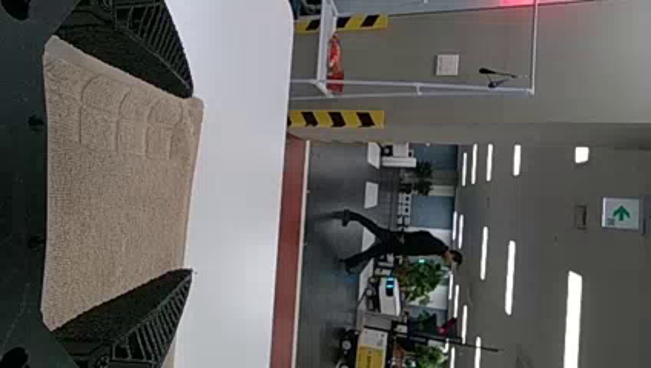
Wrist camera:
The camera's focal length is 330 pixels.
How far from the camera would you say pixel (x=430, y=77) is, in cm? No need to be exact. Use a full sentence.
Measured from the camera, pixel (x=430, y=77) is 201 cm away.
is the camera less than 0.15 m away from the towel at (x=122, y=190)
no
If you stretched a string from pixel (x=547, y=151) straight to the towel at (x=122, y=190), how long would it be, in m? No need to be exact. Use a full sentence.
Pixel (x=547, y=151) and the towel at (x=122, y=190) sit about 5.39 m from each other.
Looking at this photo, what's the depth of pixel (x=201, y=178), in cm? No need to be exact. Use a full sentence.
The camera sees pixel (x=201, y=178) at a depth of 38 cm.
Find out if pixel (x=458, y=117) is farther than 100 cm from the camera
yes
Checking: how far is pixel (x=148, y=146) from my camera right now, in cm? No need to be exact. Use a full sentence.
The range from the camera to pixel (x=148, y=146) is 29 cm.
